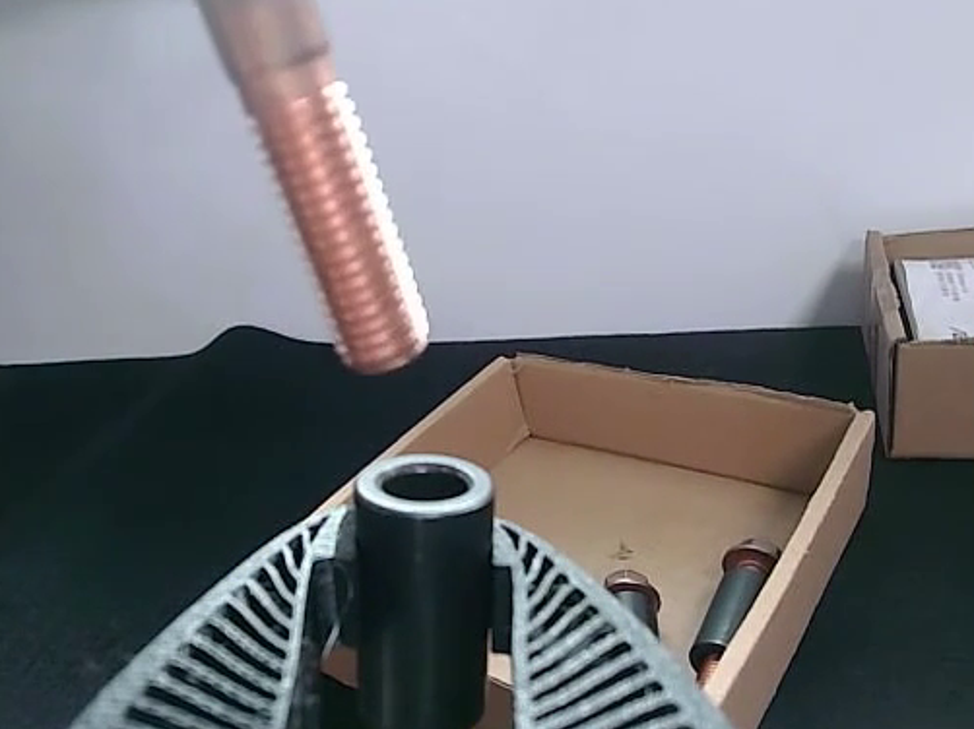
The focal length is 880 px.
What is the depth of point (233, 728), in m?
0.090
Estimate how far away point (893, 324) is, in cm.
33.6
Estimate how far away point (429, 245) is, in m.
0.494
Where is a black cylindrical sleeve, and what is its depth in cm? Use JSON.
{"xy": [423, 625], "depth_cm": 12.2}
